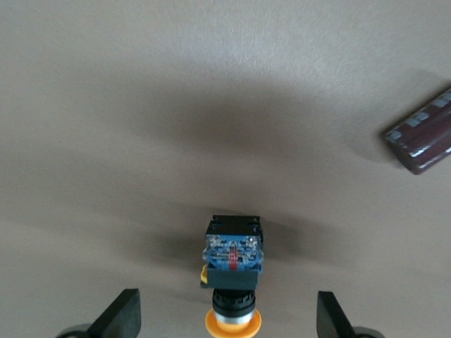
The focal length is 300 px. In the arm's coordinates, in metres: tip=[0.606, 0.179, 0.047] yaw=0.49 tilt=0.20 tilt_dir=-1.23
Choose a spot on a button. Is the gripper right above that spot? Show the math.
Button: at (232, 269)
Where the gripper would land: (234, 272)
Error right in the picture ≈ -0.001 m
Error up in the picture ≈ 0.002 m
Picture right, in the arm's axes = (cos(yaw), sin(yaw)) = (cos(0.49), sin(0.49)) = (0.882, 0.471)
Picture up, in the arm's axes = (-sin(yaw), cos(yaw)) = (-0.471, 0.882)
Move = error right * picture right + error up * picture up = -0.001 * (0.882, 0.471) + 0.002 * (-0.471, 0.882) = (-0.002, 0.001) m
Goal = tip + move = (0.606, 0.179) + (-0.002, 0.001) = (0.604, 0.180) m
Distance to move = sqrt((-0.002)^2 + 0.001^2) = 0.002 m
Lined up (within 0.02 m)? 0.002 < 0.02, so yes
